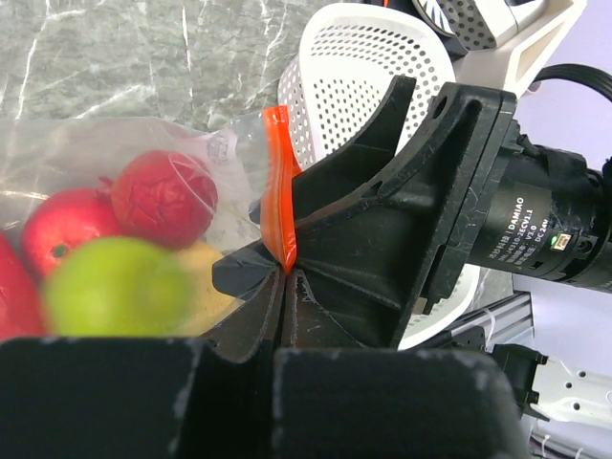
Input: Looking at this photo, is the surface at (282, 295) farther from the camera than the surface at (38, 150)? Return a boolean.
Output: False
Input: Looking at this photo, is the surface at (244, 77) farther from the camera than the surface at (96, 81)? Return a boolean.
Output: True
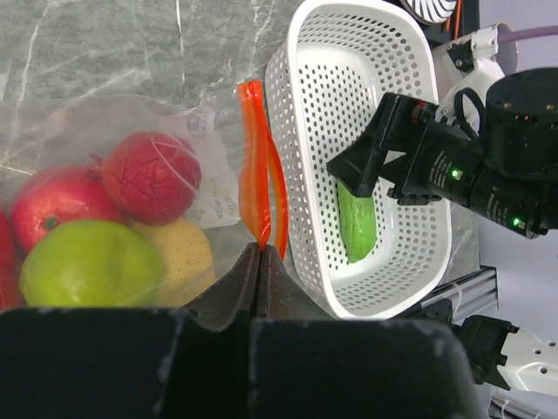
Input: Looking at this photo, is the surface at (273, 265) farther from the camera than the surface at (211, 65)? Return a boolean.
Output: False
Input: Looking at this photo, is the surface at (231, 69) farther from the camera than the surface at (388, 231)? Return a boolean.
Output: False
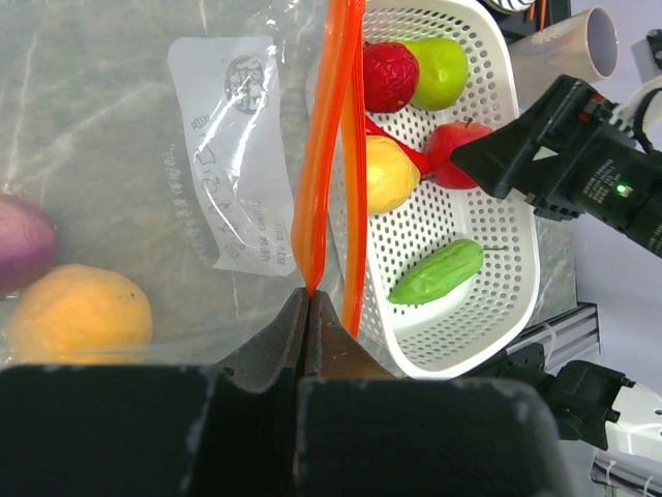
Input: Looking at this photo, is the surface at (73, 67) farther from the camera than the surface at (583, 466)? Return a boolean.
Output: False
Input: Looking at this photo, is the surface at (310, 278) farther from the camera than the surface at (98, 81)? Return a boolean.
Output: False
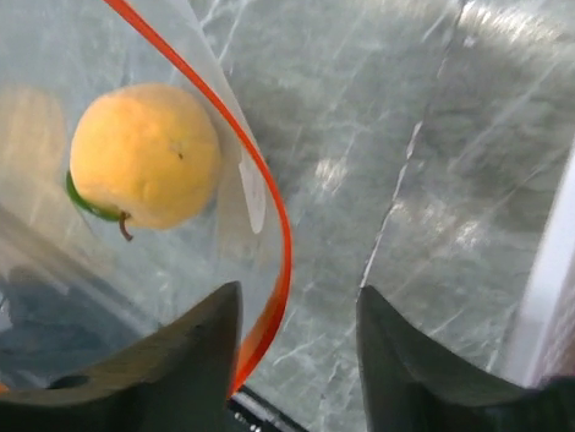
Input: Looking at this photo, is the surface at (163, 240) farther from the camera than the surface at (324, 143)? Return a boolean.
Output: True
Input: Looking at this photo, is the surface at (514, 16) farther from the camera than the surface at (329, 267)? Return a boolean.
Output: False
